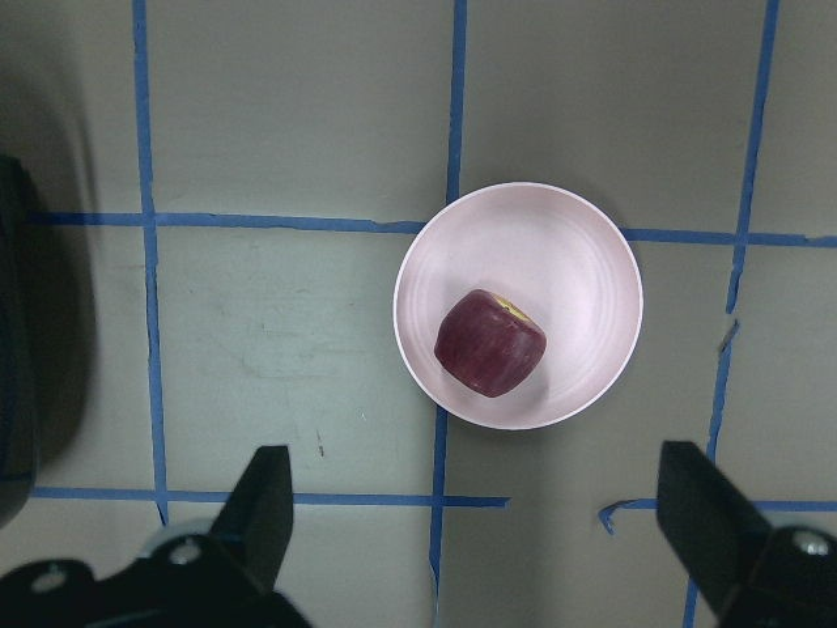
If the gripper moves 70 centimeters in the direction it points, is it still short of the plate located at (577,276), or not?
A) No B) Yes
A)
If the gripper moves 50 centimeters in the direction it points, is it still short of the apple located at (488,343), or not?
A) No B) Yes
A)
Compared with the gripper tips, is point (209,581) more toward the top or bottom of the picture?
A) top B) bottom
B)
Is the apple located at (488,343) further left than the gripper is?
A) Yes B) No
B)
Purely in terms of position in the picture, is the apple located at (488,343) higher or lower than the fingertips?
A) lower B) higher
B)
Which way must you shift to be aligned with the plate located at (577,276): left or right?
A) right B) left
A)
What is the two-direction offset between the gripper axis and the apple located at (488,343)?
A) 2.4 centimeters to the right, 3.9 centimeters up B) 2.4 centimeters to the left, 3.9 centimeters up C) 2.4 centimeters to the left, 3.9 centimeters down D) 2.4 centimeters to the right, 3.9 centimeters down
D)
